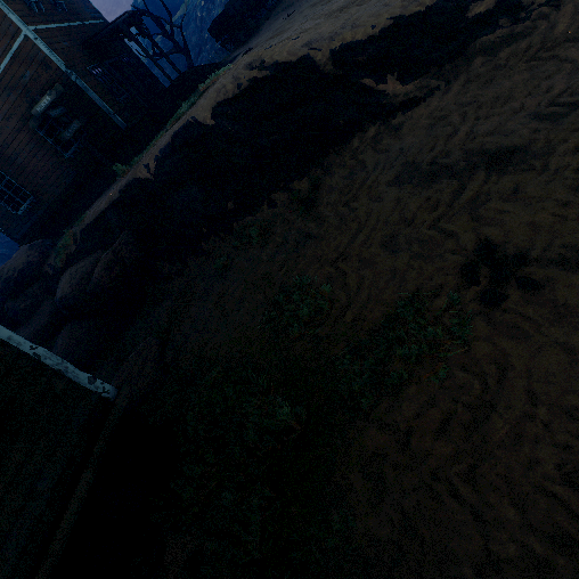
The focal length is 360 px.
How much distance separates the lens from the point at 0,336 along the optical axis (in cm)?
381

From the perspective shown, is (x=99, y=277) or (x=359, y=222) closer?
(x=359, y=222)

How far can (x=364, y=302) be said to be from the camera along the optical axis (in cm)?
438

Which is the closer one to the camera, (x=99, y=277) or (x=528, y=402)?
(x=528, y=402)

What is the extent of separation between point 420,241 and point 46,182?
16312 mm

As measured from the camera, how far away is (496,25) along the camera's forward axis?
611 cm

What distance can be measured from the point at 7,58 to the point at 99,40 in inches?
146

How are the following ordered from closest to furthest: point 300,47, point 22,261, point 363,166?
point 363,166
point 300,47
point 22,261

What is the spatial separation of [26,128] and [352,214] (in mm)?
14518

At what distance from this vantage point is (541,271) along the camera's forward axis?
3238 mm

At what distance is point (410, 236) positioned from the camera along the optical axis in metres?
4.59

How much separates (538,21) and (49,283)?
45.4 ft

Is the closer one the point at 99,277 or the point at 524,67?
the point at 524,67

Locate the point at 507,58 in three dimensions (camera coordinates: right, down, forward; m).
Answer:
(3.25, -3.46, 5.80)

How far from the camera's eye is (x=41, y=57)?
1235cm

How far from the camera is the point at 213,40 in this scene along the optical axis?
28.6 meters

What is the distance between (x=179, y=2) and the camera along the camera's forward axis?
41109mm

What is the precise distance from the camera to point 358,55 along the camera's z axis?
24.1ft

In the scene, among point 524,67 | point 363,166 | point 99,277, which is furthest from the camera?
point 99,277

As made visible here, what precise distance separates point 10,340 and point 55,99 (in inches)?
449

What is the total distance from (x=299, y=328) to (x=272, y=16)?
17107 mm

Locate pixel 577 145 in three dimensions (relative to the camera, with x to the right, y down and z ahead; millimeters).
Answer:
(2875, -1444, 3900)

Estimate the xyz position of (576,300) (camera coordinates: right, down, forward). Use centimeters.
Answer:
(217, 9, 292)
